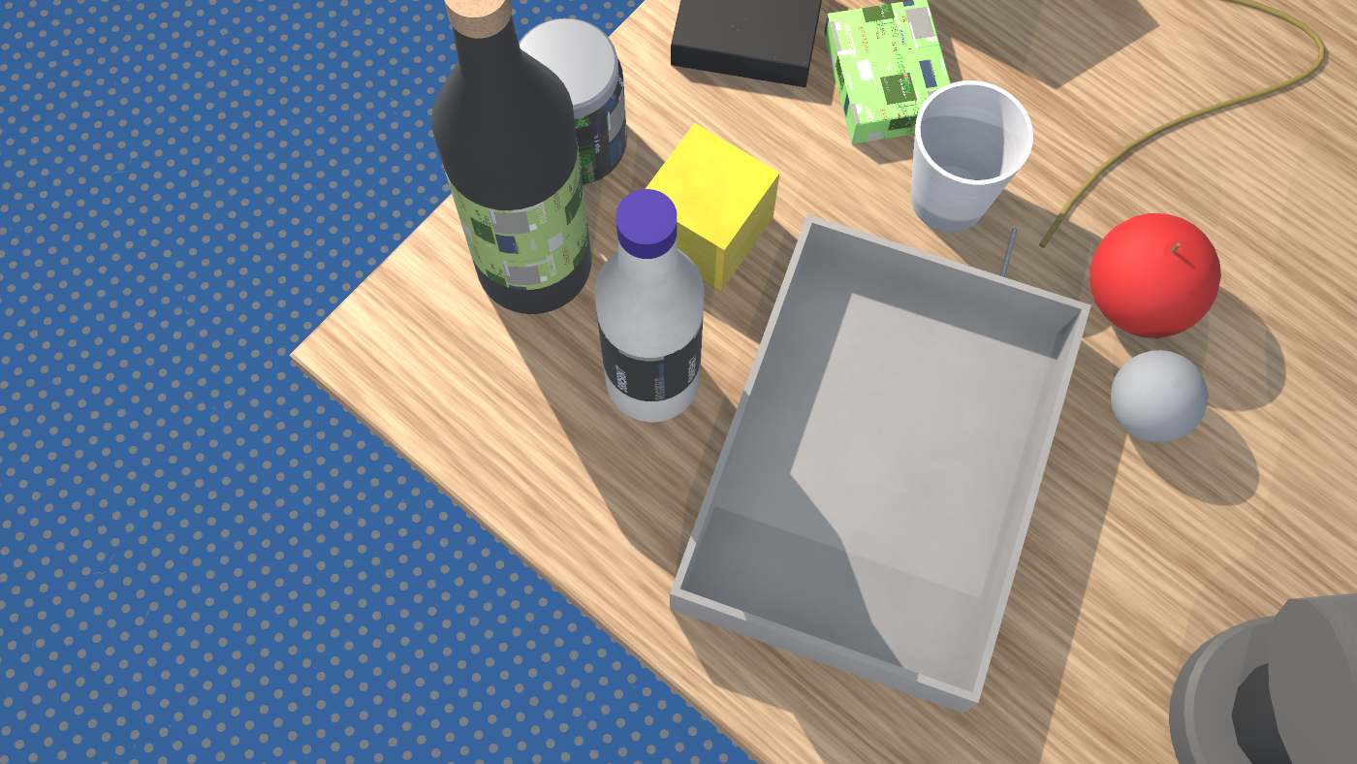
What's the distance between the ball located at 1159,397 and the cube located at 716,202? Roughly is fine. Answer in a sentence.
I'd say 0.29m.
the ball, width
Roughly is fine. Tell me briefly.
Around 0.06m, I'd say.
